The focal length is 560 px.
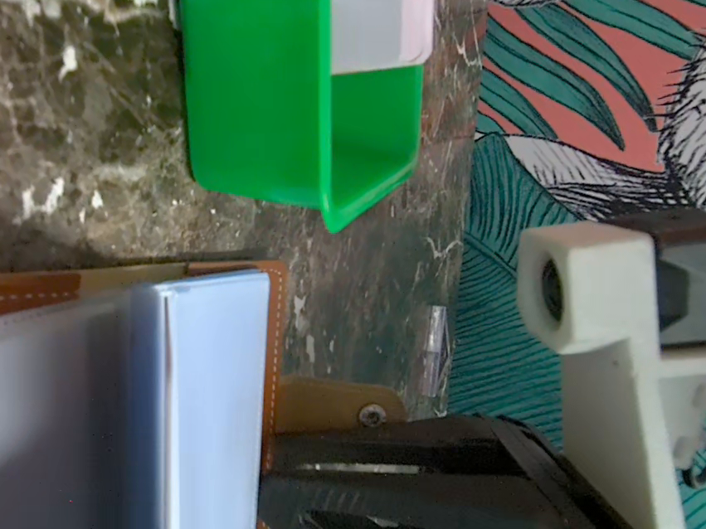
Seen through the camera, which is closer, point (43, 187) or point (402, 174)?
point (43, 187)

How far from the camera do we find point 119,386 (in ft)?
0.364

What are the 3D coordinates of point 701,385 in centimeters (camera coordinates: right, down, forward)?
(9.1, 3.3, 19.7)

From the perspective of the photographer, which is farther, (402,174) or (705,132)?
(705,132)

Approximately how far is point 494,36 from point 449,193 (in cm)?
29.1

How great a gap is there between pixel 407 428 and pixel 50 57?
0.540ft

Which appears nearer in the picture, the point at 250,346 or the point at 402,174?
the point at 250,346

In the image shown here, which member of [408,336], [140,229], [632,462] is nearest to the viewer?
[140,229]

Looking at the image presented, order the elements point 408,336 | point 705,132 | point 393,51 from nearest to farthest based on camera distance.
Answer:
point 393,51
point 408,336
point 705,132

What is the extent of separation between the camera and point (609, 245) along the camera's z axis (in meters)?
0.175

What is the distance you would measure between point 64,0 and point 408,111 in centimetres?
12.8

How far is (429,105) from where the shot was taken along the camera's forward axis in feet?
1.437

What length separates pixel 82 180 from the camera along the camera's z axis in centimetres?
10.6

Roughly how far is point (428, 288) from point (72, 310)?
419 millimetres

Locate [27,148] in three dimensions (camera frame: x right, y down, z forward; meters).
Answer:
(-0.059, -0.021, 0.092)

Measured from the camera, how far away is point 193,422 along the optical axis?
0.138 meters

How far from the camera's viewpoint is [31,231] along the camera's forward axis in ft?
0.307

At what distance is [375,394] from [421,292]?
261mm

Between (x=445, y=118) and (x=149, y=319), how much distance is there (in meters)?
0.419

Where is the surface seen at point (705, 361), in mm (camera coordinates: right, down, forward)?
(84, 24, 180)

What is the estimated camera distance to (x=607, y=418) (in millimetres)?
194

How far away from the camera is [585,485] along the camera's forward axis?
208mm

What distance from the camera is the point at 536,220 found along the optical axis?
73.2cm
